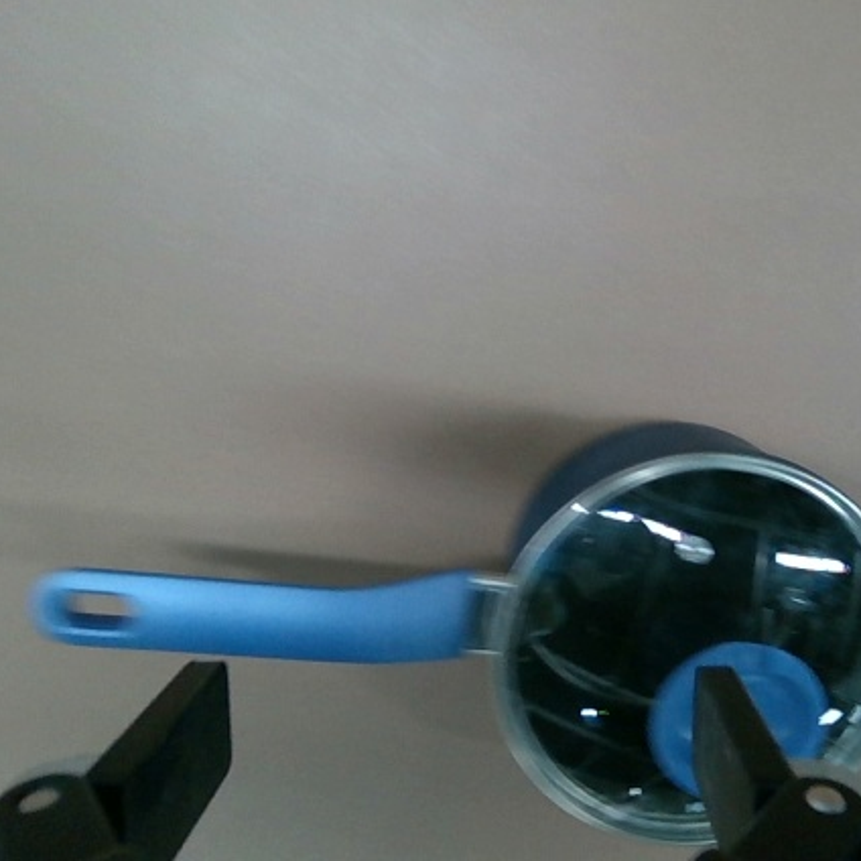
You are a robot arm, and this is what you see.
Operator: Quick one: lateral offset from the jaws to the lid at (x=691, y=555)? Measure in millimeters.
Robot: 79 mm right.
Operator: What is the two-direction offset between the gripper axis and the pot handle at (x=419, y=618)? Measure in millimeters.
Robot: 26 mm left; 39 mm down.
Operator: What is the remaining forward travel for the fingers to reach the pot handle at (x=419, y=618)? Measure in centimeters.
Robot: 13.2 cm.
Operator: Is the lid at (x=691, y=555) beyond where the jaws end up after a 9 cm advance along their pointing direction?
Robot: Yes.
